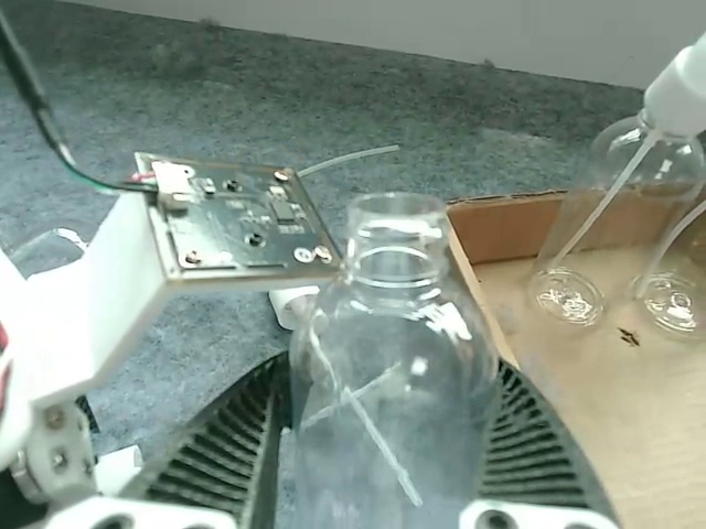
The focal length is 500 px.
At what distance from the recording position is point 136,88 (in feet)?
1.21

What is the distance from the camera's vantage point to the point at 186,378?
8.37 inches

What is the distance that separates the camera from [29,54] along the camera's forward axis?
1.300 ft

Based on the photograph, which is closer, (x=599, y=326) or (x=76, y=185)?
(x=599, y=326)

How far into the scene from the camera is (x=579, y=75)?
1.328 ft

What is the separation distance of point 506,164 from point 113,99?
0.28m

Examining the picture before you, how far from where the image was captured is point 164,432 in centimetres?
19.7

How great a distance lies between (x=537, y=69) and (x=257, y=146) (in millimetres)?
241

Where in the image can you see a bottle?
[388,298]

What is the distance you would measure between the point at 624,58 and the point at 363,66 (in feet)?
0.67

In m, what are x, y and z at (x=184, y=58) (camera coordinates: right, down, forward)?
(-0.141, -0.160, 0.388)

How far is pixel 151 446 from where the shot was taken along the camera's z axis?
19.2 cm

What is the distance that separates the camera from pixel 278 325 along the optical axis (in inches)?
9.16

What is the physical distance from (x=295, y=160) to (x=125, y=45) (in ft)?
0.70

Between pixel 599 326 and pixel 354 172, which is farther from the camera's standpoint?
pixel 354 172

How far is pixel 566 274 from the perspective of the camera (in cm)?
26.0

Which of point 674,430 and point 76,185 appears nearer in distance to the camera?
point 674,430

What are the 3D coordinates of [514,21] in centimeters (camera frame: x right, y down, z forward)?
(11.5, -18.9, 38.7)
